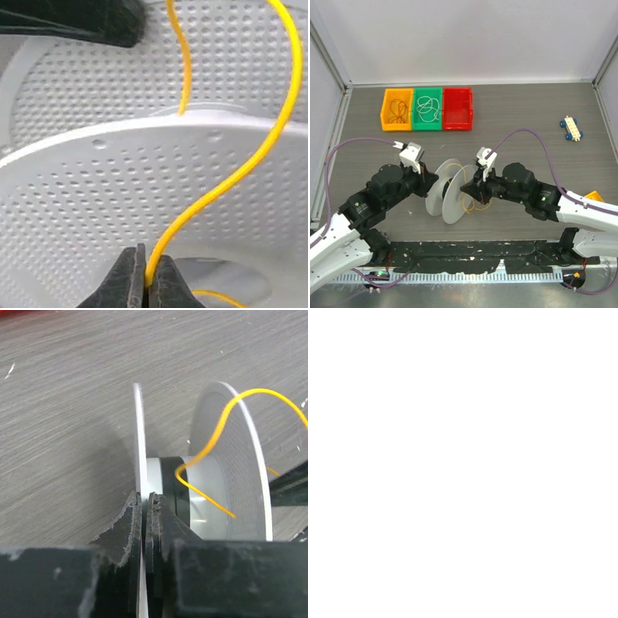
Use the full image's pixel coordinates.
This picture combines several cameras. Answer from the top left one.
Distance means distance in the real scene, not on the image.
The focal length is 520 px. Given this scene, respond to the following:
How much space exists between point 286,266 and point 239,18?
84 mm

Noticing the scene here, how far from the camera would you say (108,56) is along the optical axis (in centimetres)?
18.6

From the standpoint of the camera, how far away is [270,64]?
0.18 m

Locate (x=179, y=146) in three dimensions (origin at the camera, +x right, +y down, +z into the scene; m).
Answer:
(0.006, -0.002, 0.133)

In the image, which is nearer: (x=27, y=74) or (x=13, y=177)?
(x=13, y=177)

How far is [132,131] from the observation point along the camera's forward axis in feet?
0.43

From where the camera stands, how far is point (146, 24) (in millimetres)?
176

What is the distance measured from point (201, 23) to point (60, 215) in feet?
0.26

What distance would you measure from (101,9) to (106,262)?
8.4cm

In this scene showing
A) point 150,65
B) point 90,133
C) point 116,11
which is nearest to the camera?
point 90,133

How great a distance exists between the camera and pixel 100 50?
0.18m

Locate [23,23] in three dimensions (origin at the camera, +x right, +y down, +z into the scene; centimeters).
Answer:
(-4.2, -4.2, 17.1)

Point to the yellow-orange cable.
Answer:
(268, 144)

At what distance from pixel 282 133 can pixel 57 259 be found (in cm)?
9.3

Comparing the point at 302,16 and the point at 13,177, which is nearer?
the point at 13,177

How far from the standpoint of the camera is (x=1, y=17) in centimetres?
17.0

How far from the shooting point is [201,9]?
0.17 meters

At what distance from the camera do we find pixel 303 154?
133mm
